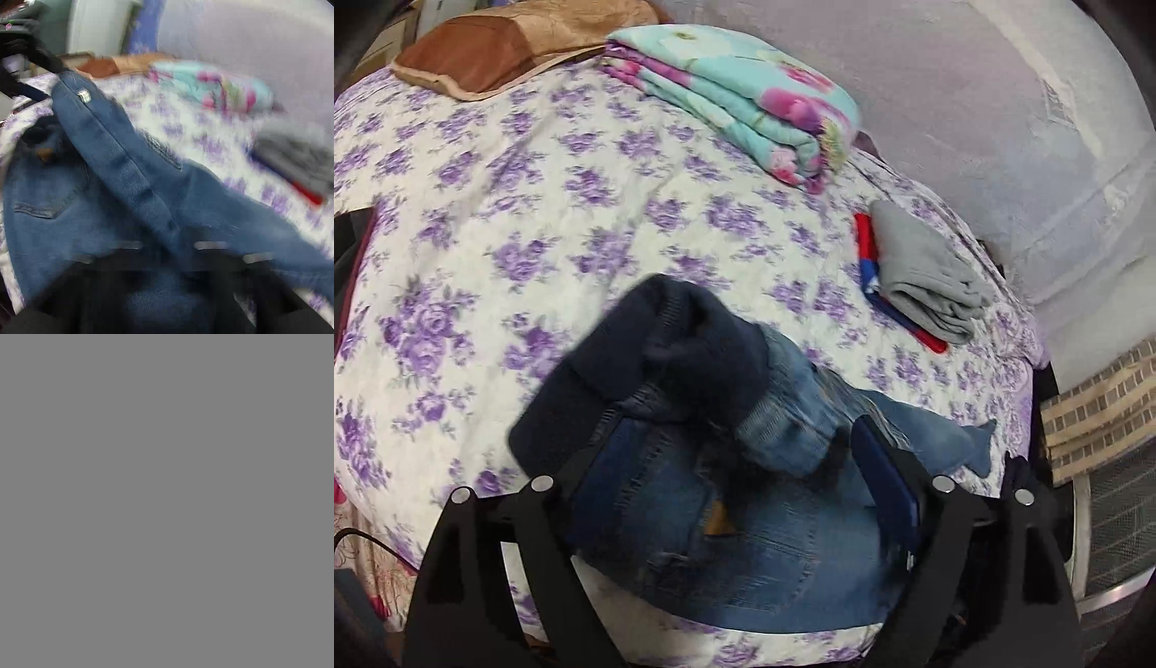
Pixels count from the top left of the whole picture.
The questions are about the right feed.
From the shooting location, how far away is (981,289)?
411 mm

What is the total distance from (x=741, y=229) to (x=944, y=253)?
349 millimetres

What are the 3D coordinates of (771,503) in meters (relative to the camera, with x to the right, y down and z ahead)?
(0.018, 0.106, 0.182)

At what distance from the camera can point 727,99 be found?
0.36 m

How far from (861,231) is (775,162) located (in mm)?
195

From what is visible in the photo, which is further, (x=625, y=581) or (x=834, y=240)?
(x=834, y=240)

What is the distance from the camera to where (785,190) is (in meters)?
0.40

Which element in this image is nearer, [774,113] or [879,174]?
[774,113]

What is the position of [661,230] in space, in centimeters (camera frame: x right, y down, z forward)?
(-7.1, -9.4, 26.1)

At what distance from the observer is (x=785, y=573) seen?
165 millimetres

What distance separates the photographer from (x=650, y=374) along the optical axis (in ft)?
0.46

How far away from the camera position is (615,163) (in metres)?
0.26

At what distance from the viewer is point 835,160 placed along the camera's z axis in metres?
0.39

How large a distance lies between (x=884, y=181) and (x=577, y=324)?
2.457 ft

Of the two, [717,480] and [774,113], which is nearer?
[717,480]

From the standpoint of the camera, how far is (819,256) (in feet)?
1.21

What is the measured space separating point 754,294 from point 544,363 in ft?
0.60
